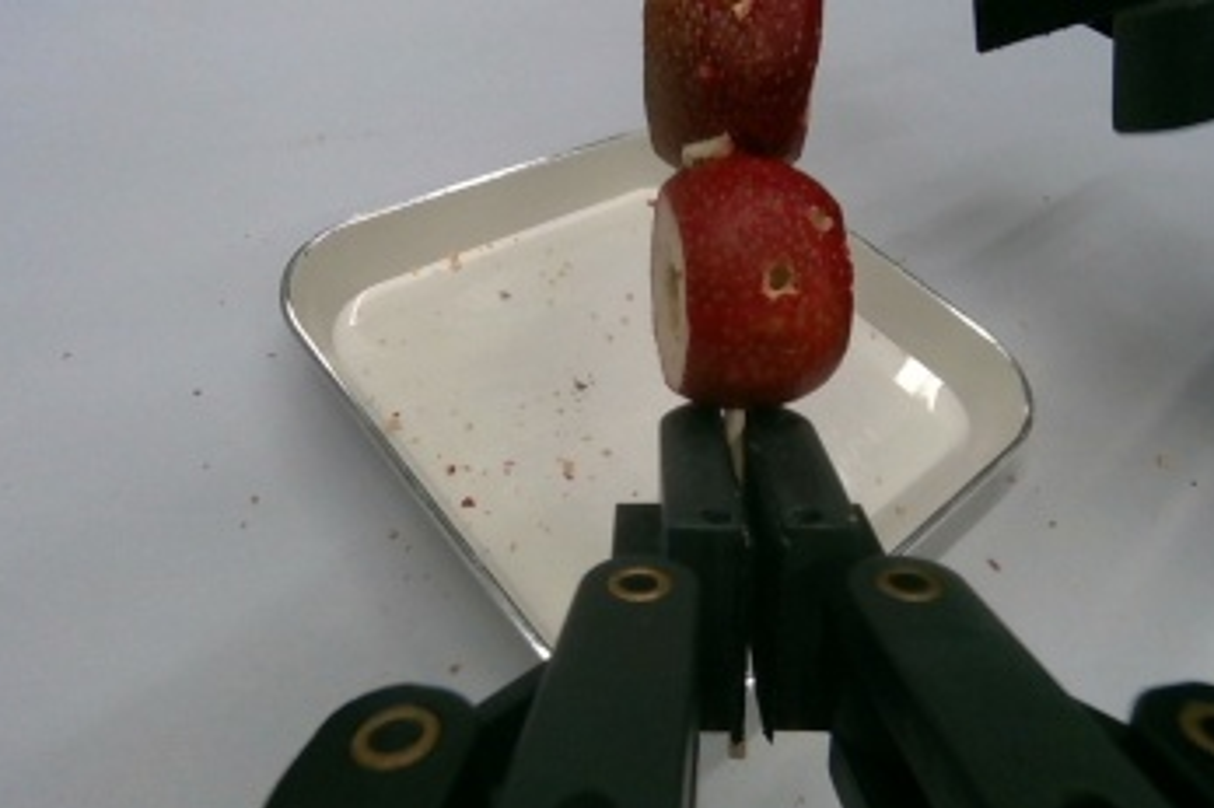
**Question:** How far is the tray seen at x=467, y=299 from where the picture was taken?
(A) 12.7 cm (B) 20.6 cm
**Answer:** B

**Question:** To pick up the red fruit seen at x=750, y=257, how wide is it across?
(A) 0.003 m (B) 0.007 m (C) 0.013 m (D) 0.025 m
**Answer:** D

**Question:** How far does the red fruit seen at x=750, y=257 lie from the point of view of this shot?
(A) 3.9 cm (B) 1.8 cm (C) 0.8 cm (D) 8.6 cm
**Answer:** D

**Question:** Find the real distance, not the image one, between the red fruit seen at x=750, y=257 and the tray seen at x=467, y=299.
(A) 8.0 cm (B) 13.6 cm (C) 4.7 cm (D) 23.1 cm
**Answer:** B

